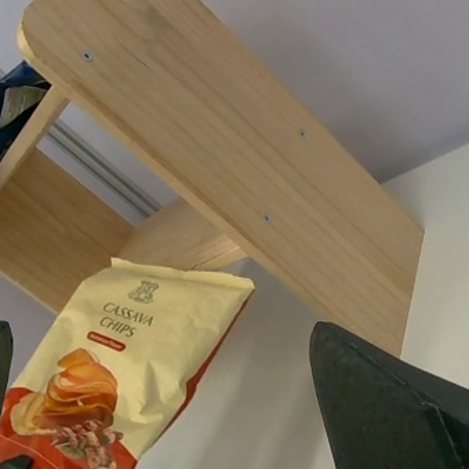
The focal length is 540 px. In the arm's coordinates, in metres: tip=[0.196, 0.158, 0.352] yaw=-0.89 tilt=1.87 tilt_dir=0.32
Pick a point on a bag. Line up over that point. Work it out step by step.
Bag: pixel (117, 367)
Going straight down, the gripper lands: right of the picture
Offset right in the picture ≈ -0.170 m
Offset up in the picture ≈ 0.269 m
Picture right, in the arm's axes = (cos(yaw), sin(yaw)) = (cos(-0.89), sin(-0.89)) = (0.629, -0.777)
Picture up, in the arm's axes = (-sin(yaw), cos(yaw)) = (0.777, 0.629)
Move = offset right × picture right + offset up × picture up = -0.170 × (0.629, -0.777) + 0.269 × (0.777, 0.629) = (0.102, 0.301) m
New position = tip + move = (0.196, 0.158) + (0.102, 0.301) = (0.298, 0.459) m
Distance to move = √(0.102² + 0.301²) = 0.318 m
Lined up already (within 0.02 m)? 0.318 ≥ 0.02, so no
